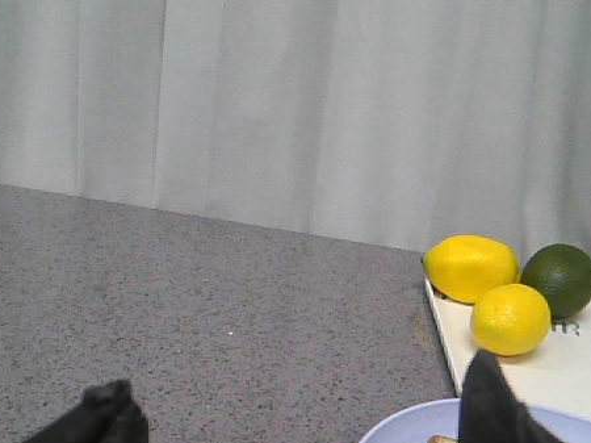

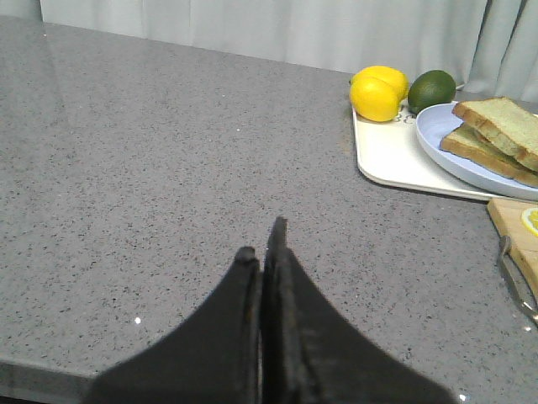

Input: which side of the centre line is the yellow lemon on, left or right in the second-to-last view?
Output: right
